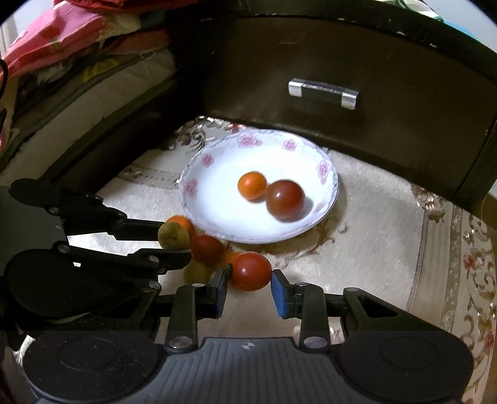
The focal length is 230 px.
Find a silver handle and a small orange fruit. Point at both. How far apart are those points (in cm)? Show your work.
Silver handle: at (323, 92), depth ≈ 24.5 cm
Small orange fruit: at (252, 185), depth ≈ 25.2 cm
Gap across the image ≈ 15.0 cm
Depth gap = 25.2 − 24.5 = 0.7 cm
Distance = √(gap across the image² + depth gap²) = √(15.0² + 0.7²) = 15.0 cm
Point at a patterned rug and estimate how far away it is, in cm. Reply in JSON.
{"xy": [388, 249], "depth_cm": 21.6}
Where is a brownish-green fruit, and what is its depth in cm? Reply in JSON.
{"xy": [172, 235], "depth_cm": 18.3}
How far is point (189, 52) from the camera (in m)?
0.31
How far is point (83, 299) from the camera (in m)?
0.08
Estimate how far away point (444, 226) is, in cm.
21.7
